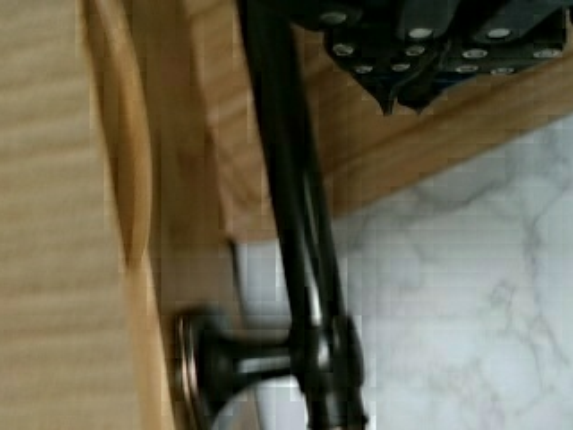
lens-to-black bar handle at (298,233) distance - 21.3 centimetres
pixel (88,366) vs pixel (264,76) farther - pixel (88,366)
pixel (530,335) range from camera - 26.5 centimetres
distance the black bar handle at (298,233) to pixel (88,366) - 16.3 centimetres
